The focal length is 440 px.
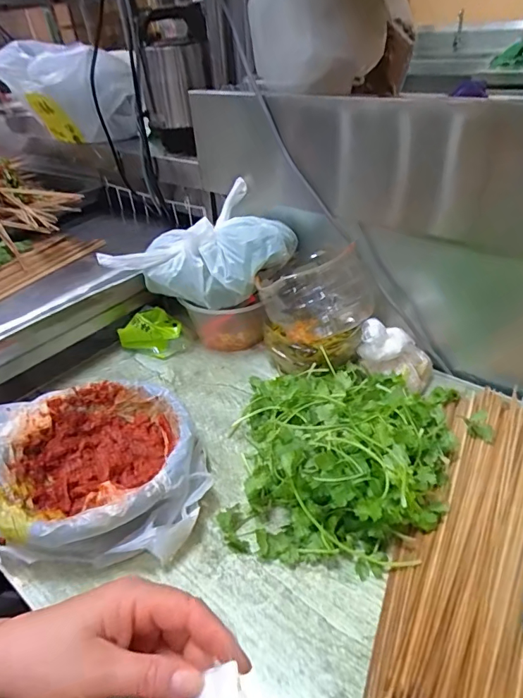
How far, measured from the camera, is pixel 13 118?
1377mm

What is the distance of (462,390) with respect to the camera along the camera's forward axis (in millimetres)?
615

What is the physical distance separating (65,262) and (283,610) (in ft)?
2.031

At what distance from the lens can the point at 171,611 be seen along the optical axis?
26.1 centimetres

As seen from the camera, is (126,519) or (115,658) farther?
(126,519)

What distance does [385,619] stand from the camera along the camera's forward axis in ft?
1.263

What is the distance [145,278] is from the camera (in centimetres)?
70.3

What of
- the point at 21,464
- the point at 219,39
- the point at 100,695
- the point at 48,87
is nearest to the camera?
the point at 100,695

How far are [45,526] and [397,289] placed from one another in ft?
1.776

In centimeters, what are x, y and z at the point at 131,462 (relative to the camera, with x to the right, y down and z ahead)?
(-15.4, 13.5, 52.2)

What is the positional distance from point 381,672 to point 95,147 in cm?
99.4

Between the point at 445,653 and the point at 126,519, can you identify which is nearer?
the point at 445,653

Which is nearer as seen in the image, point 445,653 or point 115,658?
point 115,658

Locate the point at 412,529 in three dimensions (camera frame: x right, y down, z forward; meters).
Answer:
(0.153, 0.183, 0.446)

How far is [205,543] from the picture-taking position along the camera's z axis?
45.5 cm

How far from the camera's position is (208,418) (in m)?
0.607

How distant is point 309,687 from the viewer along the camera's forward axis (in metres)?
0.353

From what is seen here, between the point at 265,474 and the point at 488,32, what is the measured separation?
2.614 m

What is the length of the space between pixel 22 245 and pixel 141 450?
473 millimetres

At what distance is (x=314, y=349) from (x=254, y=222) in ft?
0.730

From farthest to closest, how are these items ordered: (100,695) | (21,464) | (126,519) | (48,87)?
(48,87) → (21,464) → (126,519) → (100,695)

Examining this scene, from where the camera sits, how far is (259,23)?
2.131ft

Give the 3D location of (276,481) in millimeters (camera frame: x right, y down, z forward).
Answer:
(16, 145, 480)
